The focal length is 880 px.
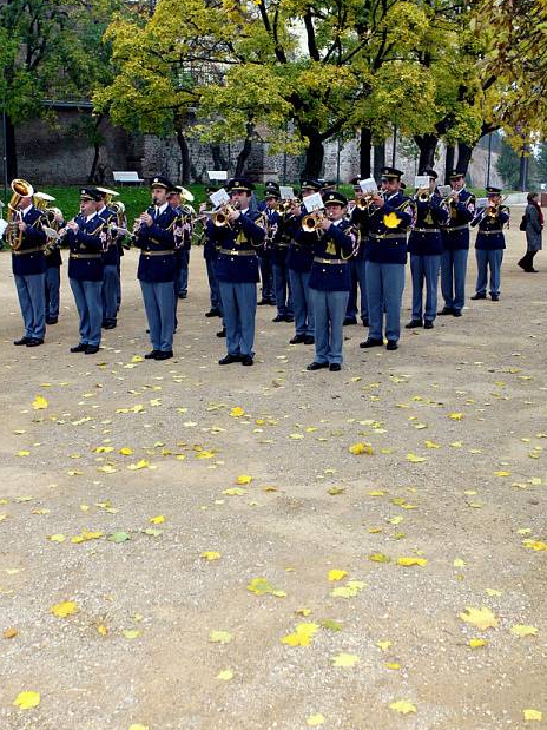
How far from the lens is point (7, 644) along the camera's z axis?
4.53 metres

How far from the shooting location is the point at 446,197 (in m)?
14.4

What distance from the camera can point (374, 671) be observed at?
426 cm

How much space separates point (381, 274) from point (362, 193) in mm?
1674

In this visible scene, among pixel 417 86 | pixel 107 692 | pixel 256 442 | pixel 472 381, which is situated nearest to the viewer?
pixel 107 692

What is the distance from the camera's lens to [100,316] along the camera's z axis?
11.9m

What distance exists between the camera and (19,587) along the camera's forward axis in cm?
512

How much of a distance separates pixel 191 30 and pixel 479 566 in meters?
27.9

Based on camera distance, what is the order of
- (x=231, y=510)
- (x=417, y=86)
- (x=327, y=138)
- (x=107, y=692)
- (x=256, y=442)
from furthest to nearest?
(x=327, y=138) > (x=417, y=86) > (x=256, y=442) > (x=231, y=510) > (x=107, y=692)

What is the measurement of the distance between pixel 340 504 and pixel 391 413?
2.57 metres

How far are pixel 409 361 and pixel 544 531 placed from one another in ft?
17.7

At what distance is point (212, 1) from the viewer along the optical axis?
32.0 metres

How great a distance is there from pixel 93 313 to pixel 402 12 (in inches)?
852

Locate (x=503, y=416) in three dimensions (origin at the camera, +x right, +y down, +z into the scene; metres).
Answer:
(2.24, 0.50, 8.62)

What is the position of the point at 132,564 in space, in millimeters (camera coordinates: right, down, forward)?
(-865, 1223, 5398)

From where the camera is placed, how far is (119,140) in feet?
150

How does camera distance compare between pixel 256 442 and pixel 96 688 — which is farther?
pixel 256 442

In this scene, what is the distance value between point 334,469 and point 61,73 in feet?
125

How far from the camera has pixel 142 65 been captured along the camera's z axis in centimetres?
3028

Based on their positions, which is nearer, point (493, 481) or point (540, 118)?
point (493, 481)

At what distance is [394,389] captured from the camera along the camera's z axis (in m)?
9.72

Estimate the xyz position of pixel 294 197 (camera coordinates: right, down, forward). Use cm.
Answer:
(31, -254, 1328)

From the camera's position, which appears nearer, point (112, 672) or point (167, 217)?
point (112, 672)
